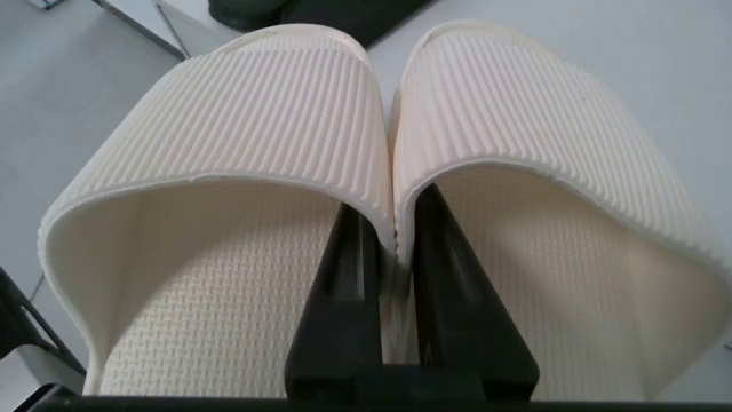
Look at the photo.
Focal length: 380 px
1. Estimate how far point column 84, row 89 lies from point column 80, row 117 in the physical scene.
About 0.14 metres.
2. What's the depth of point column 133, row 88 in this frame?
About 1.42 metres.
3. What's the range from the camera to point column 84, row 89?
About 1.45 metres.
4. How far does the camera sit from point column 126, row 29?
About 1.58 metres.
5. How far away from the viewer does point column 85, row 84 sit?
About 1.47 metres.
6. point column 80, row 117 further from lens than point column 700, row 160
Yes.
